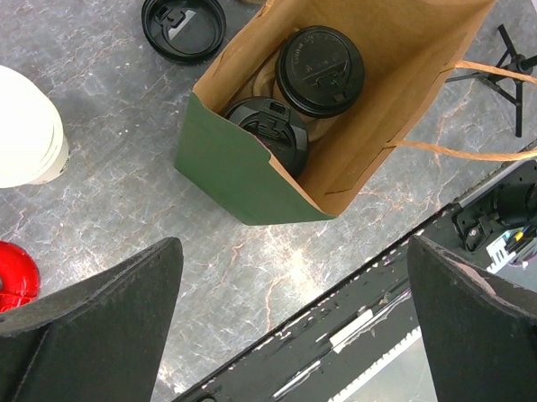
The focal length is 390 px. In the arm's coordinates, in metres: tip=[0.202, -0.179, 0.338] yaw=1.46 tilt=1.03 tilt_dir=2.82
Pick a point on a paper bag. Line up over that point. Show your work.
Paper bag: pixel (410, 20)
Going straight down, the gripper lands at: (201, 240)
Error right in the picture: about 0.152 m
Error up in the picture: about 0.192 m
Picture right, in the arm's axes = (cos(yaw), sin(yaw)) = (cos(1.46), sin(1.46)) = (0.111, 0.994)
Picture up, in the arm's axes = (-sin(yaw), cos(yaw)) = (-0.994, 0.111)
Move = error right * picture right + error up * picture up = 0.152 * (0.111, 0.994) + 0.192 * (-0.994, 0.111) = (-0.174, 0.172) m
Target = tip + move = (0.202, -0.179) + (-0.174, 0.172) = (0.028, -0.007) m
Distance to move = sqrt((-0.174)^2 + 0.172^2) = 0.245 m
Lined up before the move (within 0.02 m)? 0.245 >= 0.02, so no
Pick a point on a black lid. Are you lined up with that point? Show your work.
Black lid: pixel (181, 13)
Going straight down, the gripper lands at: (201, 240)
Error right in the picture: about -0.032 m
Error up in the picture: about 0.264 m
Picture right, in the arm's axes = (cos(yaw), sin(yaw)) = (cos(1.46), sin(1.46)) = (0.111, 0.994)
Picture up, in the arm's axes = (-sin(yaw), cos(yaw)) = (-0.994, 0.111)
Move = error right * picture right + error up * picture up = -0.032 * (0.111, 0.994) + 0.264 * (-0.994, 0.111) = (-0.266, -0.003) m
Target = tip + move = (0.202, -0.179) + (-0.266, -0.003) = (-0.064, -0.182) m
Distance to move = sqrt((-0.266)^2 + (-0.003)^2) = 0.266 m
Lined up (within 0.02 m)? 0.266 >= 0.02, so no
